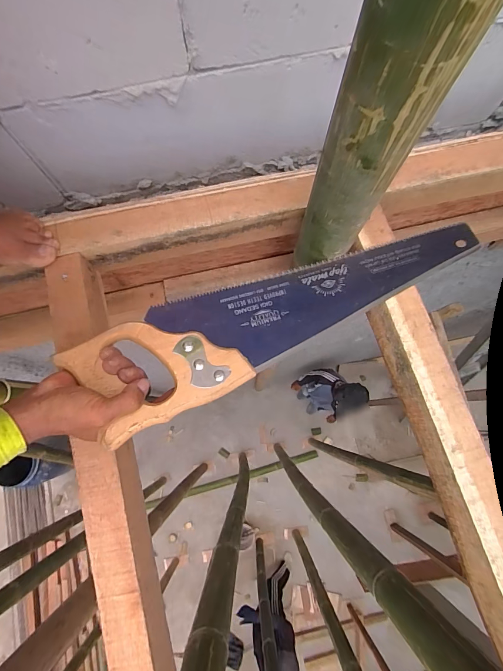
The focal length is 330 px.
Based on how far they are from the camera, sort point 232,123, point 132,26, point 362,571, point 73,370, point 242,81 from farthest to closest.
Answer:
point 362,571 > point 232,123 > point 242,81 > point 132,26 > point 73,370

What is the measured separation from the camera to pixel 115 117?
492mm

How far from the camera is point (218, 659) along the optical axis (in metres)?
0.587

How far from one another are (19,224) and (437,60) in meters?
0.466

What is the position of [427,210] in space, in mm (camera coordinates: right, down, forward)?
(352, -251, 665)

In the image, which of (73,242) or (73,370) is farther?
(73,242)

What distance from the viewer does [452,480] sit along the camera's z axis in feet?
1.251

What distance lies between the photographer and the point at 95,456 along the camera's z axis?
1.248 feet

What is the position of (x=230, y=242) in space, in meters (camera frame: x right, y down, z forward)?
(-0.032, -0.142, 0.510)

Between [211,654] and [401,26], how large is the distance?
2.823 feet

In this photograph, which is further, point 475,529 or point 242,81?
point 242,81

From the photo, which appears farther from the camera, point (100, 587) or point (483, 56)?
point (483, 56)

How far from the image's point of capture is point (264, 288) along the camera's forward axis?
0.415m

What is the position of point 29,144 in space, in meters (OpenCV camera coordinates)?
(-0.337, -0.290, 0.504)

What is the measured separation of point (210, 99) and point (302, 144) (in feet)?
0.688

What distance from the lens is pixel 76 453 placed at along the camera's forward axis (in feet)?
1.255

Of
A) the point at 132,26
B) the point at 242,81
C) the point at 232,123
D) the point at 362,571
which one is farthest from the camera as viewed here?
the point at 362,571

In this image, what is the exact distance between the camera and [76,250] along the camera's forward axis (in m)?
0.445

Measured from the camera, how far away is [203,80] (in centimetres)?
47.3

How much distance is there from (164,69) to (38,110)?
18.3 cm

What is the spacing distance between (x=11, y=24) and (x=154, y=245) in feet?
0.887

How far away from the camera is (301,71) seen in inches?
19.55

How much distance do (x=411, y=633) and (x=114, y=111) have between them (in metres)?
0.989
